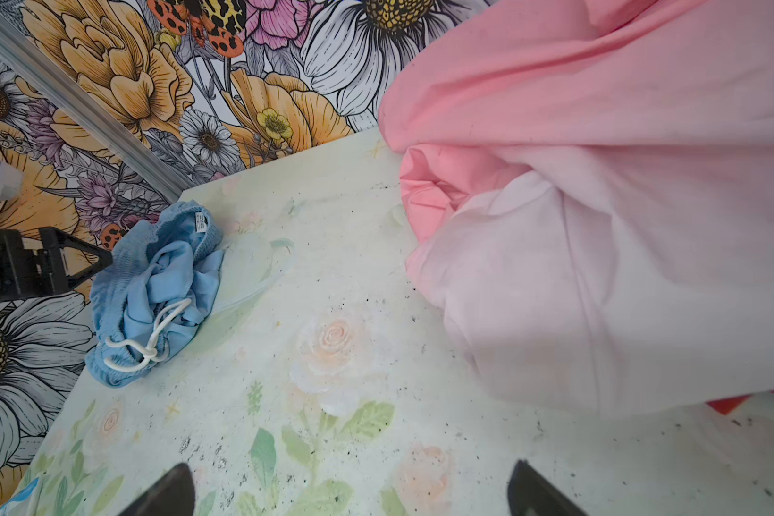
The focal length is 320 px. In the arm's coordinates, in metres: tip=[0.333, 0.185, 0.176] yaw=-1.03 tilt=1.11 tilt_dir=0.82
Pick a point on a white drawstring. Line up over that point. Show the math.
White drawstring: pixel (149, 352)
Where the gripper would land: (466, 498)
Offset right in the image: about -0.376 m
Offset up in the image: about 0.167 m
Image right, in the arm's axes = (cos(yaw), sin(yaw)) = (cos(-1.03), sin(-1.03)) = (0.515, -0.857)
Image up, in the arm's axes = (-sin(yaw), cos(yaw)) = (0.857, 0.515)
Move = offset right * image right + offset up * image up = -0.376 * (0.515, -0.857) + 0.167 * (0.857, 0.515) = (-0.051, 0.408) m
New position = tip + move = (0.333, 0.185) + (-0.051, 0.408) = (0.282, 0.593) m
Length of the move = sqrt((-0.051)^2 + 0.408^2) = 0.411 m
Already lined up (within 0.02 m)? 0.411 >= 0.02, so no
